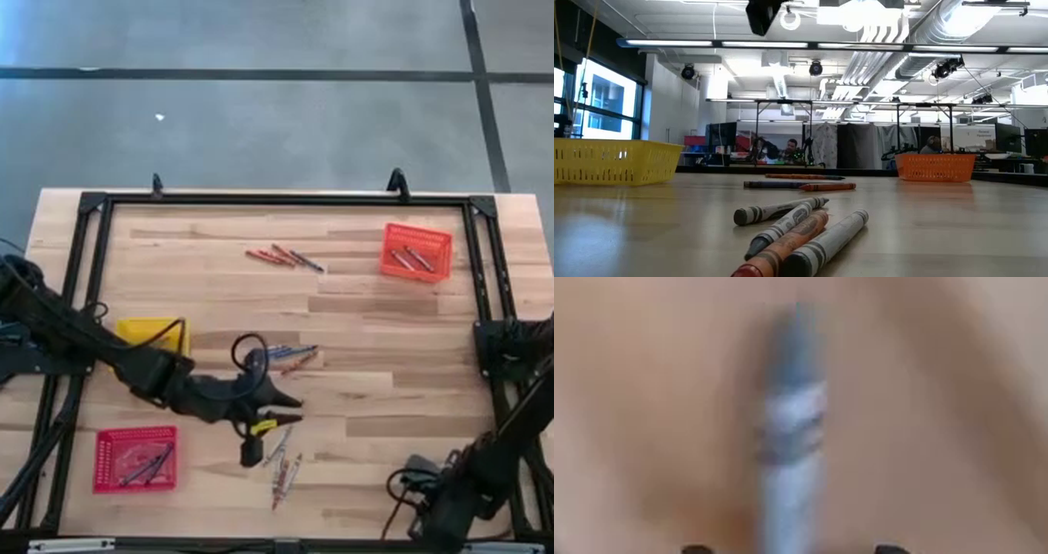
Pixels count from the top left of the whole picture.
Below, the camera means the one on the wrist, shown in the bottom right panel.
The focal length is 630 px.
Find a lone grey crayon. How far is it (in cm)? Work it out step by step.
Location: (789, 485)
Opposite edges: (759, 531), (815, 535)
Apparent span = √((815 - 759)² + (535 - 531)²) = 56 px
Actual span ≈ 1.0 cm
Depth = focal length · actual span / apparent span = 630 · 1.0 / 56 = 11.2 cm
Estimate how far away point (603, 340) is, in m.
0.109
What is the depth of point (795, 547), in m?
0.115
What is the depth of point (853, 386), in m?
0.102
